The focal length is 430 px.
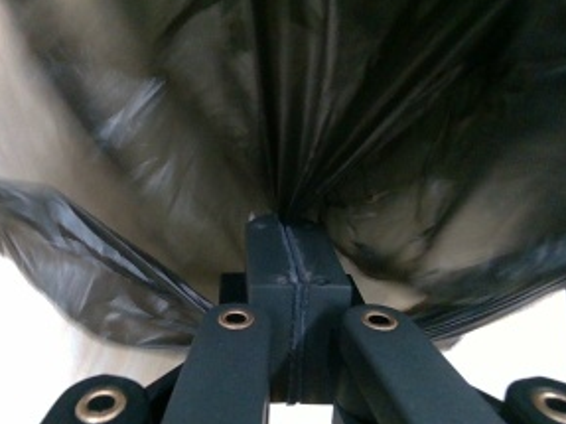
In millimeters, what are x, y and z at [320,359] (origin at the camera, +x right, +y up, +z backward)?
(7, -29, -85)

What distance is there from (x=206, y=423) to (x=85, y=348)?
14.6cm

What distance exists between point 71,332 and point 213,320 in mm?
135

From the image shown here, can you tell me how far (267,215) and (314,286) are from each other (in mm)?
44

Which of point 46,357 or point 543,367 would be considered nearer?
point 46,357

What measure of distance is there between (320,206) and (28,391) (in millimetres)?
138

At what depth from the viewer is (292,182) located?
0.358ft

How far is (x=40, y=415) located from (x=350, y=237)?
0.452 ft

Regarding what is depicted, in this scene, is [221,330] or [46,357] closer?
[221,330]

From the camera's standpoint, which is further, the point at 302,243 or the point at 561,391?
the point at 302,243

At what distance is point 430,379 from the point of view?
6.0 centimetres

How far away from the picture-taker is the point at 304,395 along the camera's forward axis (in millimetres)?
86

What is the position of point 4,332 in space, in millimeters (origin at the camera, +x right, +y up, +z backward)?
(-116, -50, -167)

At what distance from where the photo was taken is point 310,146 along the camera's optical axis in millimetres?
101

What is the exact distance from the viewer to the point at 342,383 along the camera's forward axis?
0.08 meters

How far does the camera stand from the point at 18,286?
0.584 feet

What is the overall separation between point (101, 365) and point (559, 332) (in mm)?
229

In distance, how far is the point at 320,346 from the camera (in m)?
0.08

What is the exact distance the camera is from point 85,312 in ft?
0.52

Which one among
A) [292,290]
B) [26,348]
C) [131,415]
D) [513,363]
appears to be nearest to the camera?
[131,415]

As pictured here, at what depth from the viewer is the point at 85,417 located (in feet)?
0.17

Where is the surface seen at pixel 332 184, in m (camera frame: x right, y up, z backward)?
(0.013, 0.007, -0.113)

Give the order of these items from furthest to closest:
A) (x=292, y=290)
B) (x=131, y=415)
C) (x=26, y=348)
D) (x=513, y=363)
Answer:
(x=513, y=363)
(x=26, y=348)
(x=292, y=290)
(x=131, y=415)
